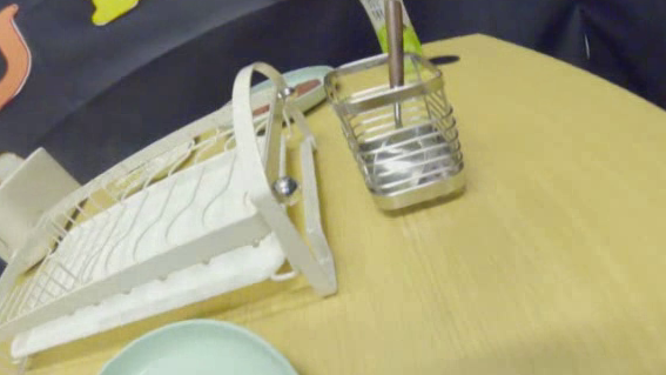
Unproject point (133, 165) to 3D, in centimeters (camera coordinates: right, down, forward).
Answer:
(-23.3, -4.4, 40.7)

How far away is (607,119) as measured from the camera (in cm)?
29.6

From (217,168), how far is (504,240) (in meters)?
0.351

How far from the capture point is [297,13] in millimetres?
709

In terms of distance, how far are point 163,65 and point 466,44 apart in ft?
1.987

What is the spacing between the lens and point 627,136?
10.21 inches

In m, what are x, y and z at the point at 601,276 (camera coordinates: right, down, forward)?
(0.147, 0.044, 0.164)

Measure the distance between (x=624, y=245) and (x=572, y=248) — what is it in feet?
0.119

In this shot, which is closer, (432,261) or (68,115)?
(432,261)

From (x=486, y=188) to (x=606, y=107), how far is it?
21.5 cm

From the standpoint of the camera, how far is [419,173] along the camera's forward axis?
0.249m

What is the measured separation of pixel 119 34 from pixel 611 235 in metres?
0.903

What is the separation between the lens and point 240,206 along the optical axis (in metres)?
0.353

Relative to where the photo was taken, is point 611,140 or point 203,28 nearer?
point 611,140

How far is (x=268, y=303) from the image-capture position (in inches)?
9.16

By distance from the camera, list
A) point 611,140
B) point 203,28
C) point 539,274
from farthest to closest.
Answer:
point 203,28, point 611,140, point 539,274

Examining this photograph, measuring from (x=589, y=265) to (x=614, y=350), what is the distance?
61 millimetres

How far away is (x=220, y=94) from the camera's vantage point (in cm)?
78.1

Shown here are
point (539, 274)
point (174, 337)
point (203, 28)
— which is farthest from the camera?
point (203, 28)

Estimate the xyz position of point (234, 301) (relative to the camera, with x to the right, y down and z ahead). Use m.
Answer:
(-0.069, 0.088, 0.246)

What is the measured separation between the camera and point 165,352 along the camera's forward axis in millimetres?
212

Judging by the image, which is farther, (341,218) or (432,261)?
(341,218)

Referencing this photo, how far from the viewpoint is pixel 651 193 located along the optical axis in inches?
7.79
